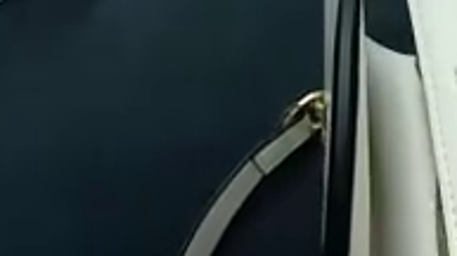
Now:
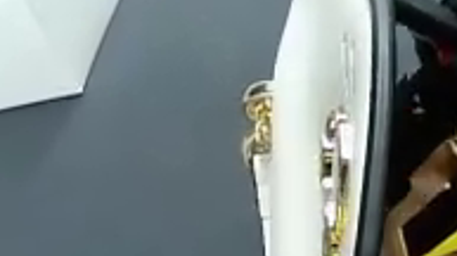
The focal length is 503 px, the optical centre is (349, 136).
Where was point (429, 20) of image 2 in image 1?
moved
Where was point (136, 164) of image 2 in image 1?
out of view
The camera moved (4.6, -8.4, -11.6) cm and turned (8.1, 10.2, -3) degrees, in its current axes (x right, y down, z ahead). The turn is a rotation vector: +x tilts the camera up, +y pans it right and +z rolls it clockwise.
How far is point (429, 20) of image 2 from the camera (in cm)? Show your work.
Match in image 1: it moved, so can't triangulate
Depth by eye ≈ 14.2 cm
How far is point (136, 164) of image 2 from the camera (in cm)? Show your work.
Match in image 1: out of view, so can't triangulate
Depth by eye ≈ 42.0 cm
